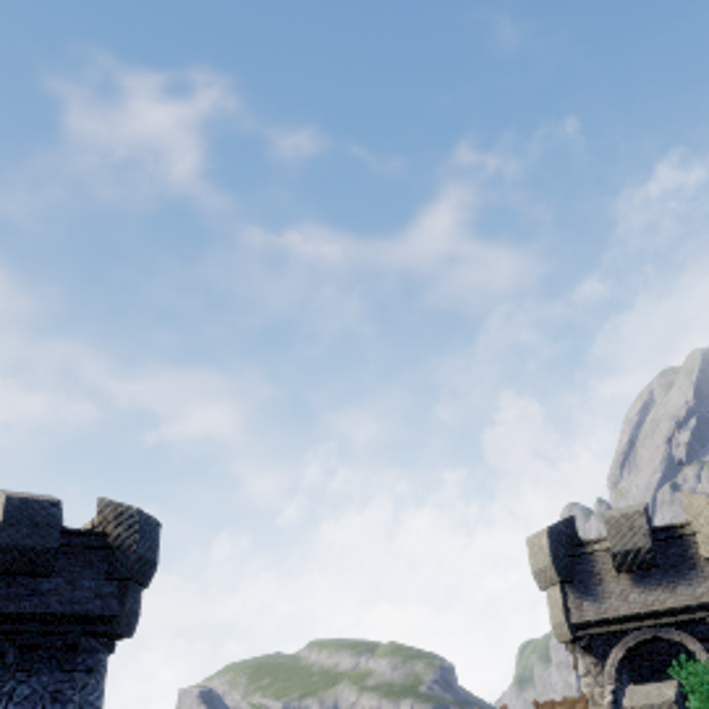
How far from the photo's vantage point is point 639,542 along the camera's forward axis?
2544cm

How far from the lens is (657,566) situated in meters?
25.3

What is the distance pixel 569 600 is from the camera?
26270 mm

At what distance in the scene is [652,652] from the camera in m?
28.5

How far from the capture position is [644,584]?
25361mm

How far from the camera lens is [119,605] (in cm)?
2212

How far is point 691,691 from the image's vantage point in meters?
16.3
